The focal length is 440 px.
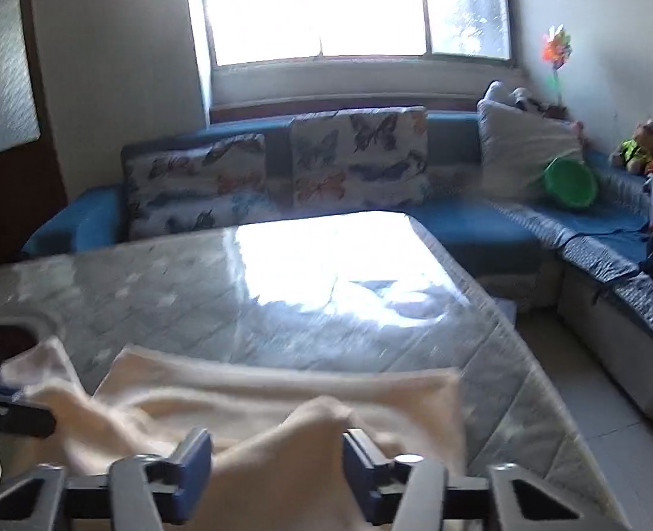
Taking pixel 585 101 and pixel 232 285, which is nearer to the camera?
pixel 232 285

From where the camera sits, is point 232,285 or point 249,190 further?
point 249,190

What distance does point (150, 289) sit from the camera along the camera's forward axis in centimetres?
51.3

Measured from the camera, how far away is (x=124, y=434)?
237mm

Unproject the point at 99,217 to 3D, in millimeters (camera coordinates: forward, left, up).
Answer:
(1475, 829, 200)

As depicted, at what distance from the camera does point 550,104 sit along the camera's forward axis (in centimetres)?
238.4

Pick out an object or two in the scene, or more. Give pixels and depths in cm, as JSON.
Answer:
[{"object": "blue corner sofa", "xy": [472, 218], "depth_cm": 168.1}]

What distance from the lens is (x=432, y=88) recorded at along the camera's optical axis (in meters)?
2.62

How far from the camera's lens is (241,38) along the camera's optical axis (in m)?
2.45

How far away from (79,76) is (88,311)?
1.84 meters

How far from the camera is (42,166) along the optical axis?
2.02 metres

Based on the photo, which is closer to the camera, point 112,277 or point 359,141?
point 112,277

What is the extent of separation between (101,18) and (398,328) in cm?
209.5

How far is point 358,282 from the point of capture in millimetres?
495

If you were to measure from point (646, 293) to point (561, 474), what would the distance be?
1198 mm

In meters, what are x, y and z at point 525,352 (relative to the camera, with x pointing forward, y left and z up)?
(0.363, -0.181, -0.072)

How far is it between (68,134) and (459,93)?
2306mm

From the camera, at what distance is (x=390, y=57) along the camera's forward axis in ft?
8.43
